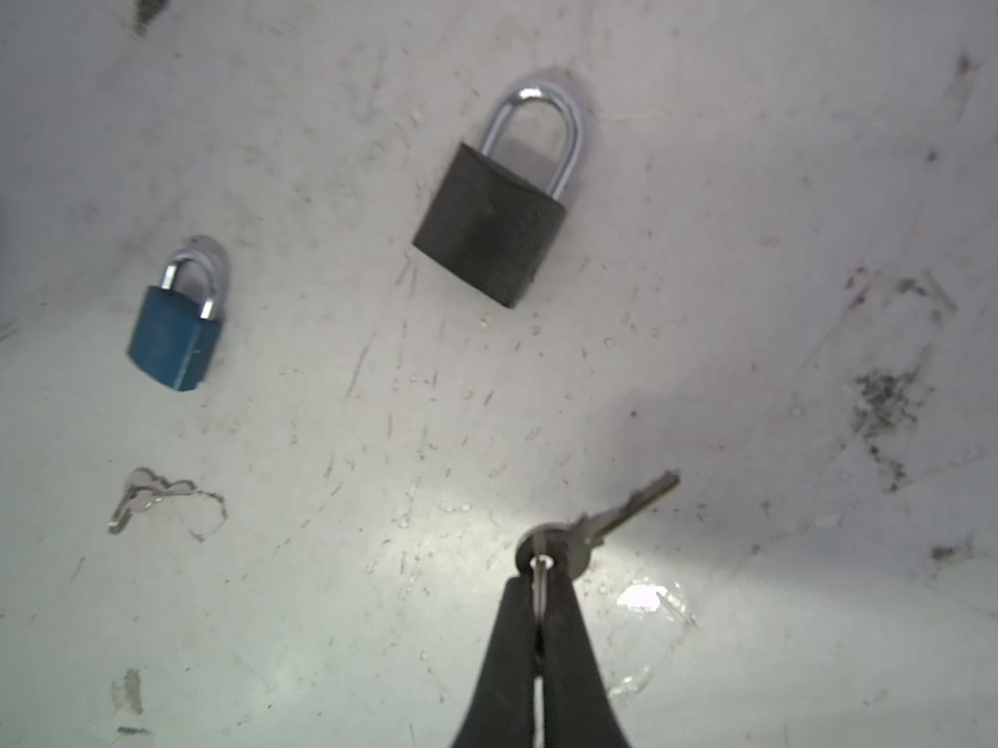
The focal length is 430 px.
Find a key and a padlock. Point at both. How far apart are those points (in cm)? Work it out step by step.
Key: at (561, 541), depth ≈ 11.4 cm
Padlock: at (492, 220), depth ≈ 10.9 cm
Offset across the image ≈ 8.0 cm
Depth offset = 11.4 - 10.9 = 0.5 cm
Total distance = √(offset across the image² + depth offset²) = √(8.0² + 0.5²) = 8.0 cm
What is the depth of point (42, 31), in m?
0.15
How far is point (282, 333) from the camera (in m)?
0.14
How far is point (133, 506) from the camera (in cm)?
16.2
